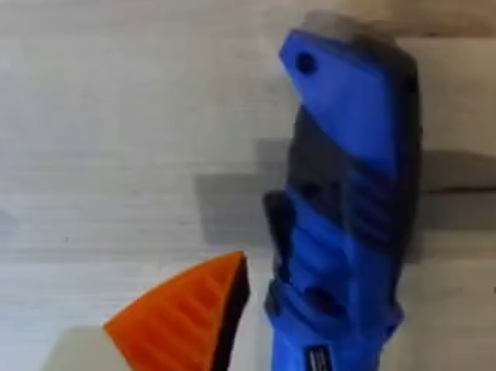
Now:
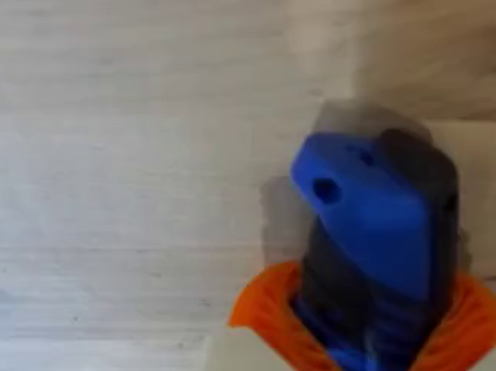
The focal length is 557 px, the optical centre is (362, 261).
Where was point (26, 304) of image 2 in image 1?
[21, 224]
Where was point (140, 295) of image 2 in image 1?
[121, 213]
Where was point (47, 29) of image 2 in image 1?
out of view
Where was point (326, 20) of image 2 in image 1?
out of view
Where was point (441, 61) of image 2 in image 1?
out of view
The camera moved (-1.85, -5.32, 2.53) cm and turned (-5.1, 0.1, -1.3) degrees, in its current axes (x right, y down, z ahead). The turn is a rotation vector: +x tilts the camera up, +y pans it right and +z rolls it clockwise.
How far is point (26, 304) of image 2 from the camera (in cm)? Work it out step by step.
In image 1: (21, 224)
Lens distortion: small
Without the rotation = (21, 224) rotated by (5.1, -0.1, 1.3) degrees = (18, 166)
Disparity in y = 166 - 304 = -138 px
Pixels from centre = 166 - 261 = -95 px
Depth = (focal length · move down - pixels from centre · move ahead) / disparity = (557 · (-5.32) - (-95) · 2.53) / (-138) = (-2963.24 - (-240.35)) / (-138) = -2722.89 / (-138) = 19.7 cm
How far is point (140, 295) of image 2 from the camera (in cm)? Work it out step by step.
In image 1: (121, 213)
Lens distortion: small
Without the rotation = (121, 213) rotated by (5.1, -0.1, 1.3) degrees = (119, 157)
Disparity in y = 157 - 295 = -138 px
Pixels from centre = 157 - 261 = -104 px
Depth = (focal length · move down - pixels from centre · move ahead) / disparity = (557 · (-5.32) - (-104) · 2.53) / (-138) = (-2963.24 - (-263.12)) / (-138) = -2700.12 / (-138) = 19.6 cm
